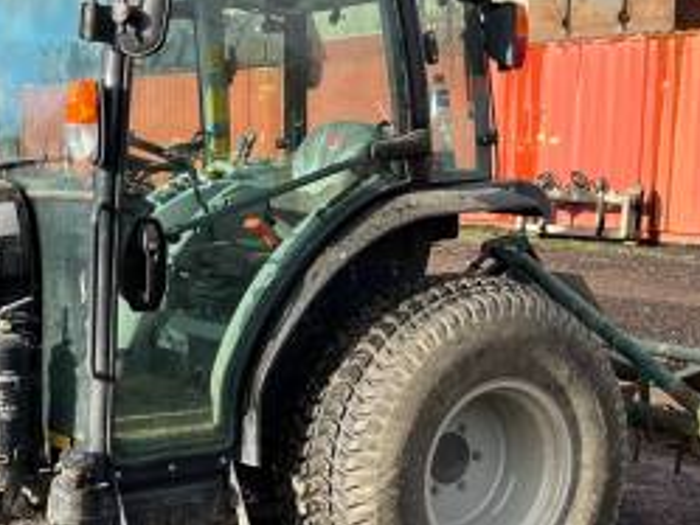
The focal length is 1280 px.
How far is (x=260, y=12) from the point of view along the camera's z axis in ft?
12.4

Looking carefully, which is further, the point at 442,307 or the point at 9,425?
the point at 442,307

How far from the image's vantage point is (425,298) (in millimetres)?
3928

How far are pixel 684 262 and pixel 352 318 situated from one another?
1123 centimetres

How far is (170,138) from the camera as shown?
358 centimetres

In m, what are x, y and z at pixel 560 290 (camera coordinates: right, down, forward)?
(0.71, 0.10, 4.45)

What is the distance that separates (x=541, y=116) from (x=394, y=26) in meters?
13.7

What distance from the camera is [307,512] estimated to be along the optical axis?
12.4 ft

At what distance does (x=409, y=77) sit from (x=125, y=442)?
57.2 inches

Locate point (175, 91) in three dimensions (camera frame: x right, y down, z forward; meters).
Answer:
(-0.49, -0.48, 3.58)

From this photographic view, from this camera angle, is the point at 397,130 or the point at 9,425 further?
the point at 397,130

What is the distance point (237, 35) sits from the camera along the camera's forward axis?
12.3 ft

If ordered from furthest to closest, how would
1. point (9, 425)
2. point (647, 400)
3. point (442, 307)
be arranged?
1. point (647, 400)
2. point (442, 307)
3. point (9, 425)

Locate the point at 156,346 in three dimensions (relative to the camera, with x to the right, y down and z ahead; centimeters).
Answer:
(-54, 24, 355)

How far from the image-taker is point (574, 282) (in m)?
4.83

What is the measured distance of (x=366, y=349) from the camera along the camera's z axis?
3780 mm

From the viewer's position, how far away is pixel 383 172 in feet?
13.2

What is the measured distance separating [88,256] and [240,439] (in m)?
0.71

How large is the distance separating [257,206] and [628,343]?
158 cm

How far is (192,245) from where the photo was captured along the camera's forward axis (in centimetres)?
363

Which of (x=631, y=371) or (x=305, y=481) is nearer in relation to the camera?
(x=305, y=481)

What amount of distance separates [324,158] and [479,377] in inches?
31.7

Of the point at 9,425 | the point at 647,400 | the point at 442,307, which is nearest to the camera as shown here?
the point at 9,425
